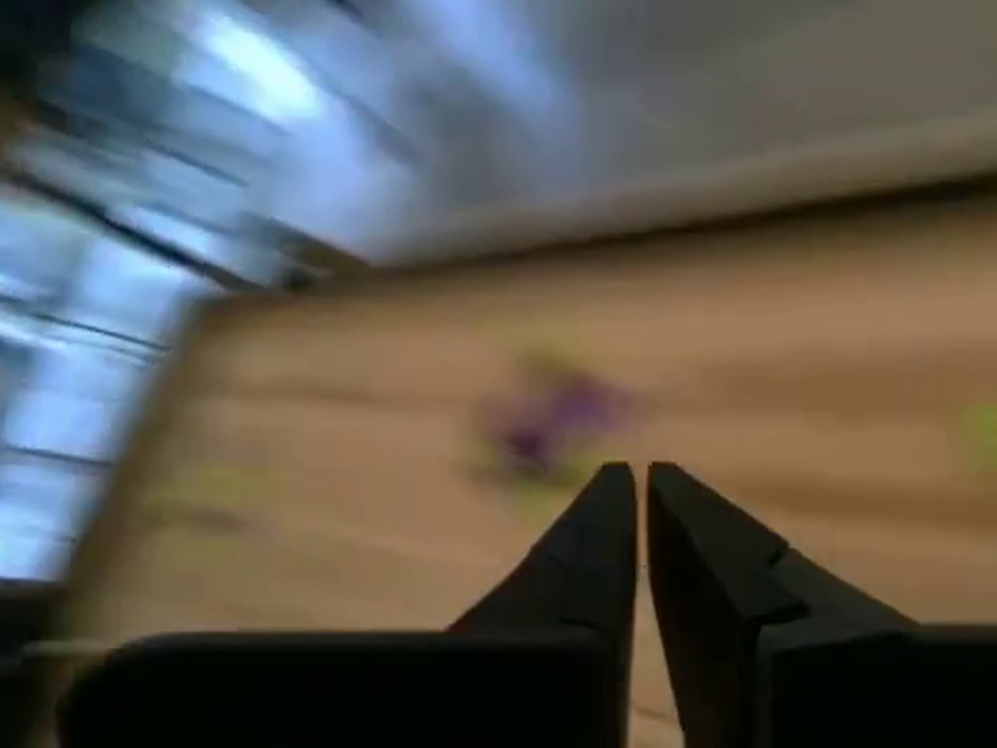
the blurred purple trinket @ (559,416) depth along approach from the gripper tips	0.23 m.
required lateral move for the blurred purple trinket @ (559,416)	Left.
